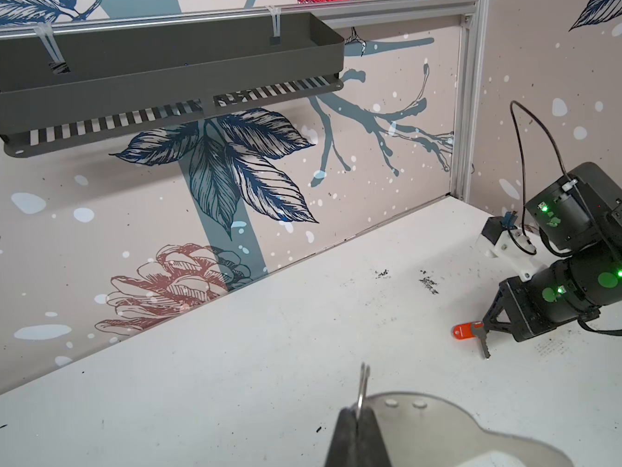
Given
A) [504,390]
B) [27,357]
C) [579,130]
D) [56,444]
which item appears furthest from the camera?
[27,357]

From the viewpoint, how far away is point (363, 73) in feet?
2.10

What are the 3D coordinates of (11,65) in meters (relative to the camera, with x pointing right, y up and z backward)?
(-0.335, 0.177, -0.411)

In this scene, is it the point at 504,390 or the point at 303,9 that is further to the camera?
the point at 303,9

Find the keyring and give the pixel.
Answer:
(464, 331)

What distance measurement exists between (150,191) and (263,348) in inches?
12.20

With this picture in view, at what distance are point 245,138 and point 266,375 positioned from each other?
0.39m

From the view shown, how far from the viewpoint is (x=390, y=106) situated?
692mm

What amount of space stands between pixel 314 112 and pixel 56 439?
2.020 ft

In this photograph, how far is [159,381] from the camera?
502 mm

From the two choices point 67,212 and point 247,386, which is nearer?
point 247,386

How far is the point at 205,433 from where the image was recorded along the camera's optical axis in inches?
16.40

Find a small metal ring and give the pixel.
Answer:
(363, 386)

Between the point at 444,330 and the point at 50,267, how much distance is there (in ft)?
2.05

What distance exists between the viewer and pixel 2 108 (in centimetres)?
33.5

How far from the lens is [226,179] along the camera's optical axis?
0.61 meters

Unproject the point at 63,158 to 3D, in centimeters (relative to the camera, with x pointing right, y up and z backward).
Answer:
(-35.1, 10.0, -50.8)

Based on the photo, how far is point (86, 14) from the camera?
1.511 ft

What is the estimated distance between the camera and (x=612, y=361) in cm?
36.7
